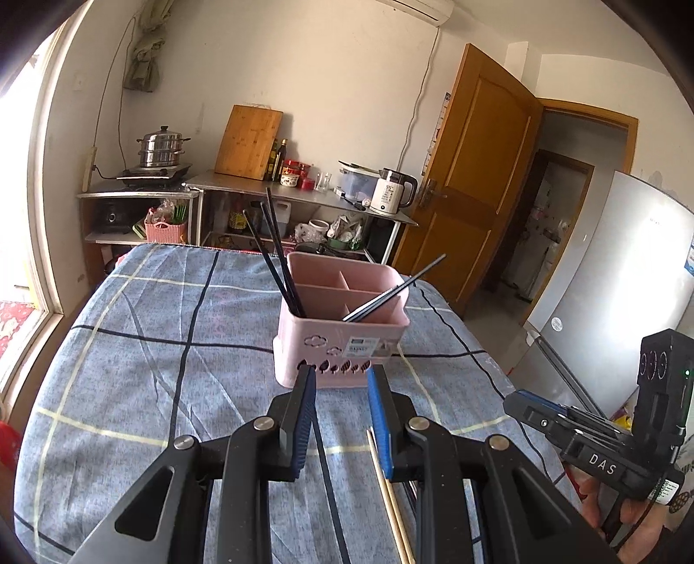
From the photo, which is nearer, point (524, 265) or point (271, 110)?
point (271, 110)

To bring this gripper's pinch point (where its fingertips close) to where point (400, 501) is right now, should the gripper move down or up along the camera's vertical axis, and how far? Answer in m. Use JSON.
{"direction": "down", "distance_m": 0.177}

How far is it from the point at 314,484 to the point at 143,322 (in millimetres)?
325

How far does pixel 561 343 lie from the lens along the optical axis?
2.483 feet

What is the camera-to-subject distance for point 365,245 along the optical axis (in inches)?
69.04

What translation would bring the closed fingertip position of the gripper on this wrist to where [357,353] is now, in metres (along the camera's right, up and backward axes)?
(0.016, -0.026, -0.191)

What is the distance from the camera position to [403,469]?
0.07 meters

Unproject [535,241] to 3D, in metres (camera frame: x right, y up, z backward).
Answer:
(2.690, 0.873, -2.965)

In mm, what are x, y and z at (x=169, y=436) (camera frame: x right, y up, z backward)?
(-182, -139, -209)

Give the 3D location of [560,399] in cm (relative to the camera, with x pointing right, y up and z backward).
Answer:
(81.4, -36.0, -70.5)

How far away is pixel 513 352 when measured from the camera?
2.03 meters

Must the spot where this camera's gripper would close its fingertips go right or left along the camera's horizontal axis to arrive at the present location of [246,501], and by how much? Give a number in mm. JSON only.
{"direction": "left", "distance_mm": 23}

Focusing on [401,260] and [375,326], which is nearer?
[375,326]

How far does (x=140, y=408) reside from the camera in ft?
0.71

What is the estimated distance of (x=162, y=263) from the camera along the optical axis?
1.484 ft

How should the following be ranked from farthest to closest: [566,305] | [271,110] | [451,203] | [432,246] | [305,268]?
[432,246] → [451,203] → [271,110] → [566,305] → [305,268]

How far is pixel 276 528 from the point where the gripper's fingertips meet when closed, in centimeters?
18.4

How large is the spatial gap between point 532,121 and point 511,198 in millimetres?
638

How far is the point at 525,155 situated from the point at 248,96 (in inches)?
72.88

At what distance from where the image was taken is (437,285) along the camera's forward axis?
182.1cm

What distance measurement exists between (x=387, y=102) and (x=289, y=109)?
2.041ft

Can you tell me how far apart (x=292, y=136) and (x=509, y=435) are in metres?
1.70

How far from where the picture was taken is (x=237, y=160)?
1303mm

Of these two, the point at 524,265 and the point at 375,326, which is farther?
the point at 524,265

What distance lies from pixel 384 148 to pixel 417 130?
0.936 feet

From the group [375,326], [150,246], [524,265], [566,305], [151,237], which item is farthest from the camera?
[524,265]

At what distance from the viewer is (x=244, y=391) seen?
11.52 inches
